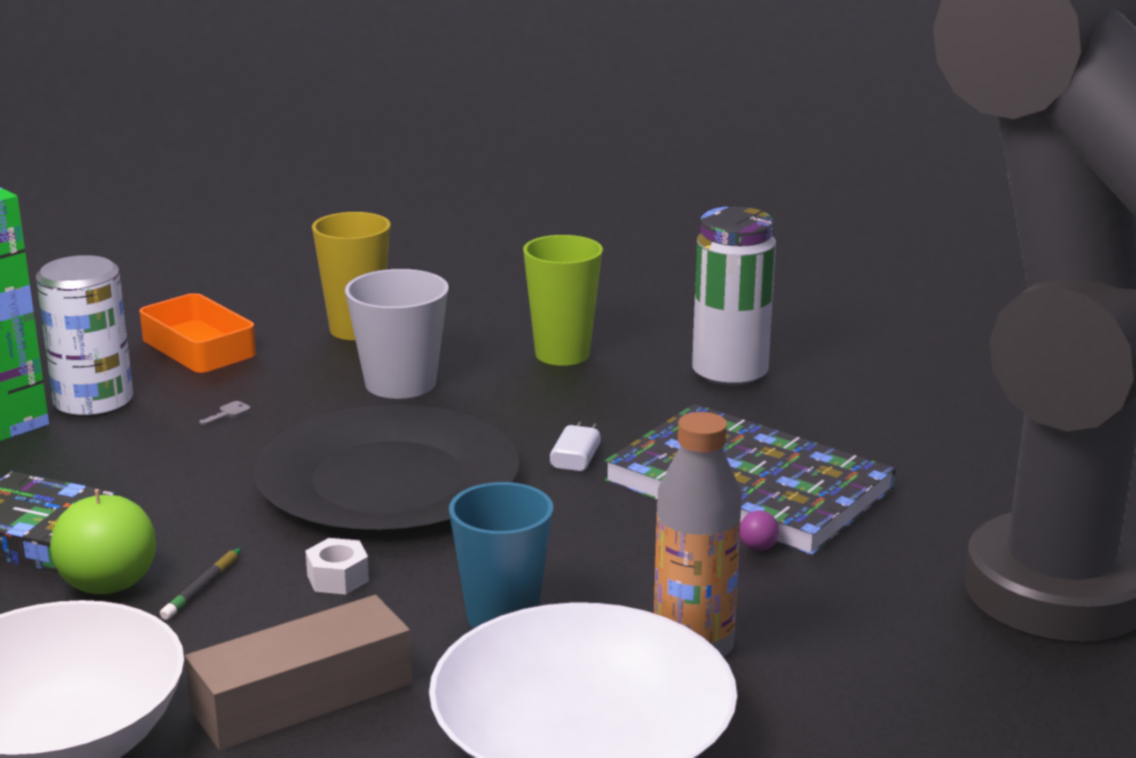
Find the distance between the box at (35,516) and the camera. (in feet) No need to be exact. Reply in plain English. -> It's about 4 feet away.
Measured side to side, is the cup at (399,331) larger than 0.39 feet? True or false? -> false
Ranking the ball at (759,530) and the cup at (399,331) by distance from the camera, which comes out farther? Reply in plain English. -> The cup is farther.
